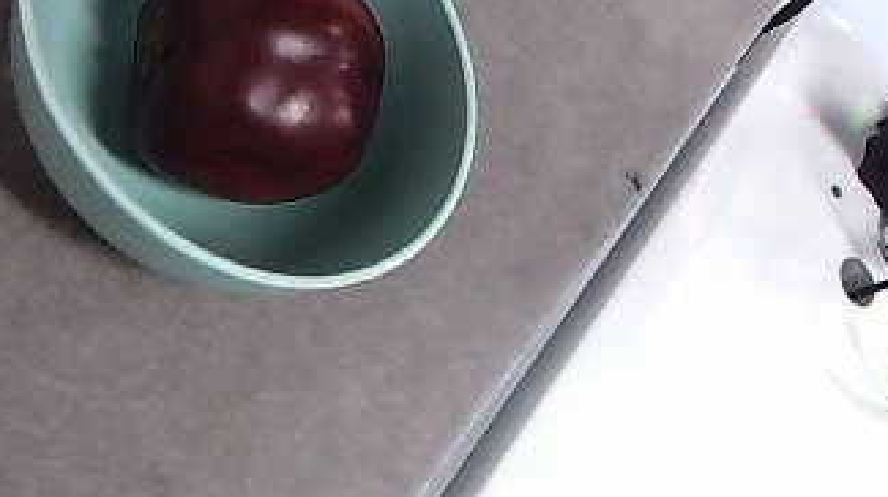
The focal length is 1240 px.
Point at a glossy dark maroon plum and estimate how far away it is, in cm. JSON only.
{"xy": [258, 50], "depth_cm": 28.8}
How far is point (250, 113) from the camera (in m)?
0.290
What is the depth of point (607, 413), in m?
0.399
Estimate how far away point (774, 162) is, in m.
0.474
